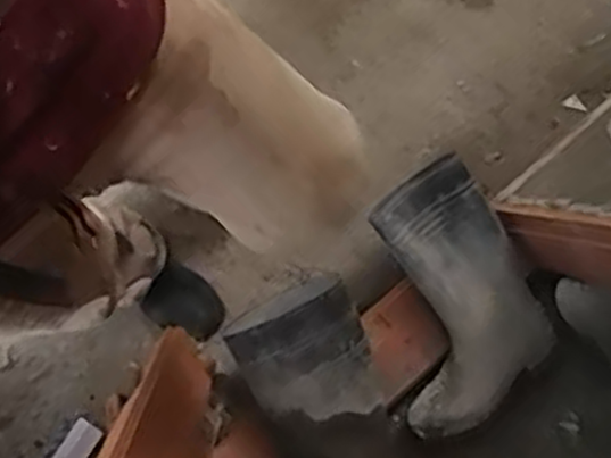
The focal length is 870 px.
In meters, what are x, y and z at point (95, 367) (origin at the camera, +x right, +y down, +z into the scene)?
(-0.344, 0.226, 1.445)

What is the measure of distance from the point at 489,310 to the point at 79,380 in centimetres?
67.0

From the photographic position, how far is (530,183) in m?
1.47

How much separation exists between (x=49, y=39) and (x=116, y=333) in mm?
1002

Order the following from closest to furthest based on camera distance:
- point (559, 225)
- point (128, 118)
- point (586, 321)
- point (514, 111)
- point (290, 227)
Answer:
point (128, 118), point (290, 227), point (559, 225), point (586, 321), point (514, 111)

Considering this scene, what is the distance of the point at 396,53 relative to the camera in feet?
5.12

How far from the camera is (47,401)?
4.699ft

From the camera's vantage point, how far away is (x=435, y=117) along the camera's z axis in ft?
5.01

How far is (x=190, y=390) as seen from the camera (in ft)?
4.18

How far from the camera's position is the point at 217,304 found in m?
1.43

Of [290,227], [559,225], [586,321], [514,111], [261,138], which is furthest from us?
[514,111]

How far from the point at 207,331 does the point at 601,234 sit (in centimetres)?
64.9

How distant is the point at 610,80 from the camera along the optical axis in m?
1.53

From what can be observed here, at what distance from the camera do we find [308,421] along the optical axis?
1.33 meters

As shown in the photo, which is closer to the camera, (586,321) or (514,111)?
(586,321)

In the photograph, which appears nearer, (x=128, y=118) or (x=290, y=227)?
(x=128, y=118)

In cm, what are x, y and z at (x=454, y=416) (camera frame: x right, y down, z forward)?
(23.0, 28.9, 135.9)

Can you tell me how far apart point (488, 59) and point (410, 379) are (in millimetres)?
585

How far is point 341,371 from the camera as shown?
126.7 centimetres

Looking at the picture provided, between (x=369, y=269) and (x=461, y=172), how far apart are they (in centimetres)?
22.4

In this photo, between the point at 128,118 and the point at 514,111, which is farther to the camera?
the point at 514,111

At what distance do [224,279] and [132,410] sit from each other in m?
0.41

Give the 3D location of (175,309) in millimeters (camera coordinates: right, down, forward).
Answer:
(-210, 131, 1427)
